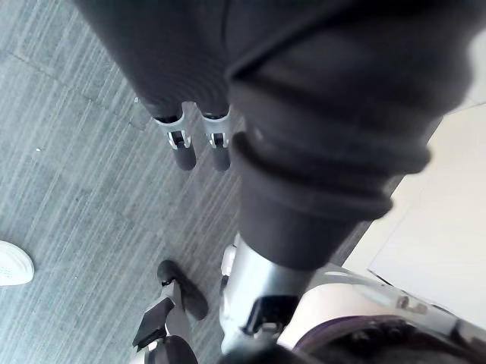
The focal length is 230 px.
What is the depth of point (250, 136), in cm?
6.8
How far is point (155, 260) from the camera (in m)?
0.592
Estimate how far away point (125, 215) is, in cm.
56.8
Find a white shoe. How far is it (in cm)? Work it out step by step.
Position in the image: (16, 263)
Endpoints: (17, 246), (17, 284)
Span in the image = 284 − 246 = 38 px
Actual span ≈ 10.1 cm
Distance from the camera = focal length × actual span / span in the image = 230 × 10.1 / 38 = 61.1 cm
